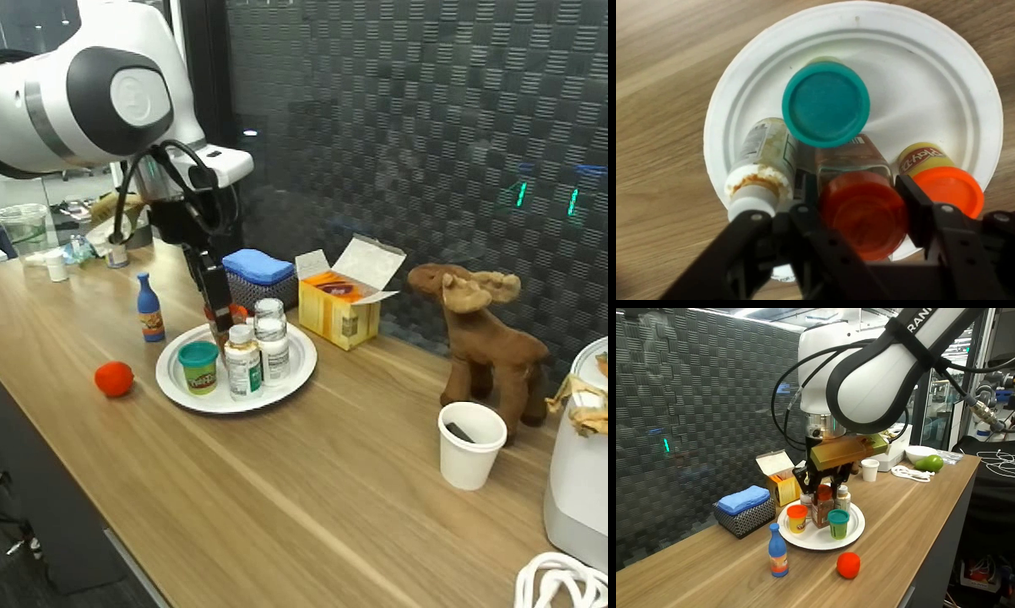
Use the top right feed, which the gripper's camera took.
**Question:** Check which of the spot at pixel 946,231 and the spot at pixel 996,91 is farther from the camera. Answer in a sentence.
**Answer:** Comparing the spot at pixel 996,91 and the spot at pixel 946,231, the more distant object is the spot at pixel 996,91.

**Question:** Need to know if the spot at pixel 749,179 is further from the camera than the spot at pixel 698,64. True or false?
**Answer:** False.

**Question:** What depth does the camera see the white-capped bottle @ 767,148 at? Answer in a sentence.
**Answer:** The photo places the white-capped bottle @ 767,148 at a depth of 19.0 cm.

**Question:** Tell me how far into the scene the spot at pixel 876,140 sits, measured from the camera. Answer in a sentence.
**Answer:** The camera is separated from the spot at pixel 876,140 by 24.6 cm.

